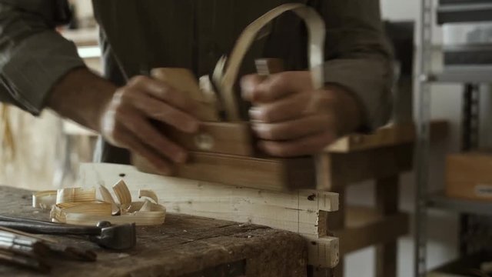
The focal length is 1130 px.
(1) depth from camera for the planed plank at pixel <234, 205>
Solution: Looking through the camera, the planed plank at pixel <234, 205> is about 1.56 m away.
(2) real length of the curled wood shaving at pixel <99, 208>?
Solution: Lengthwise, the curled wood shaving at pixel <99, 208> comes in at around 0.18 m.
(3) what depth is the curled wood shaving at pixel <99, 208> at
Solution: The distance from the camera to the curled wood shaving at pixel <99, 208> comes out to 1.55 m.
